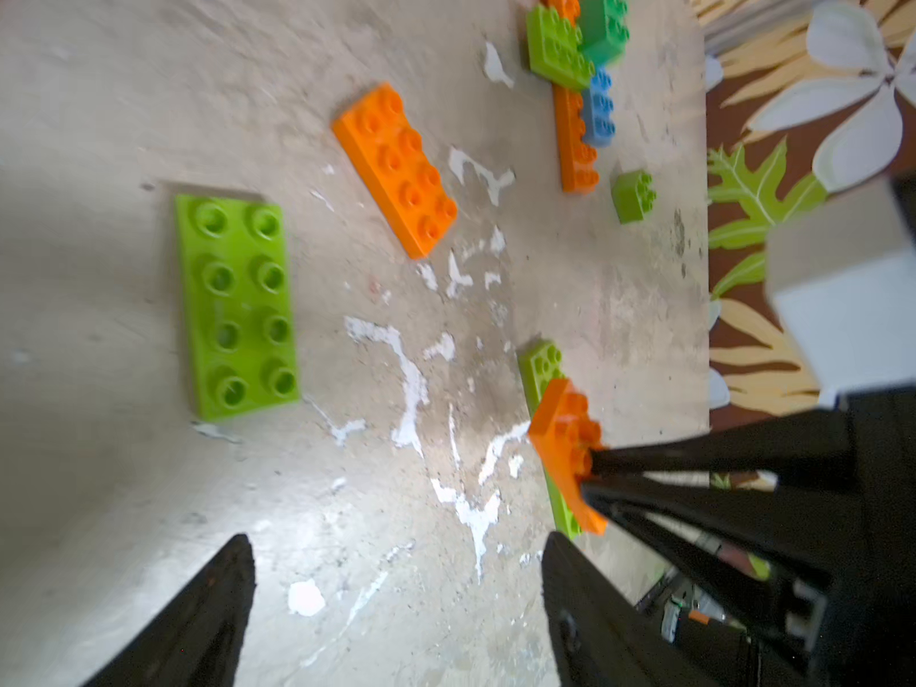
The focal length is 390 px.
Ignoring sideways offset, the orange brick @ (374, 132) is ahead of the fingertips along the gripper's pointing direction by 11 cm.
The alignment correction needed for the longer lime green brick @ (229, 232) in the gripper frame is 5 cm left and 6 cm up.
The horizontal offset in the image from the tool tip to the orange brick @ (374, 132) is 1 cm left.
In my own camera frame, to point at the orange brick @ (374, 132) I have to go up.
